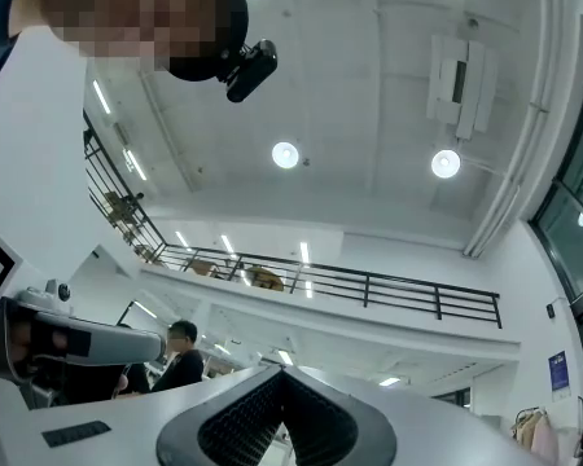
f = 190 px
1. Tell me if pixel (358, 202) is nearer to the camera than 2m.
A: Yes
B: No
B
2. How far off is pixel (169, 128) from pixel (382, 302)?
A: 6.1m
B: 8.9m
A
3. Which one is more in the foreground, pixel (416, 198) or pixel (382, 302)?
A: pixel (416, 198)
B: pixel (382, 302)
B
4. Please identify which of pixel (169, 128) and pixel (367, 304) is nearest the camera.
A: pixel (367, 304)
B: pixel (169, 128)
A
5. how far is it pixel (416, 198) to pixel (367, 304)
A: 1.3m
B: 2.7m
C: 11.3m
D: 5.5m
B
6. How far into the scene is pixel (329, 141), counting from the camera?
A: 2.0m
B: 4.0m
B
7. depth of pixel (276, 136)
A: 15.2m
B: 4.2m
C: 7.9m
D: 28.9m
B
